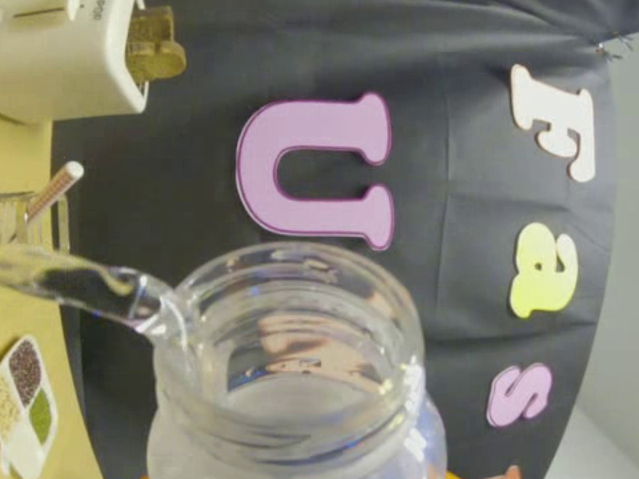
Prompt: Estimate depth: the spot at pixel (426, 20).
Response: Roughly 0.888 m.

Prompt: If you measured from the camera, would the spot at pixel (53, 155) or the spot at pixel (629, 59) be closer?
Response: The spot at pixel (53, 155).

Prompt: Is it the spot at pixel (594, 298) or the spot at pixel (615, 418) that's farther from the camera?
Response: The spot at pixel (615, 418).

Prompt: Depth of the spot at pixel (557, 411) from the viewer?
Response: Roughly 0.980 m.

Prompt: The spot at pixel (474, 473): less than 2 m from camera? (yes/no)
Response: Yes.

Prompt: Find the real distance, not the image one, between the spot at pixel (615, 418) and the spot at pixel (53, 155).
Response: Roughly 2.048 m.

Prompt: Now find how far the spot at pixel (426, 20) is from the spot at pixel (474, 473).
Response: Roughly 1.270 m.

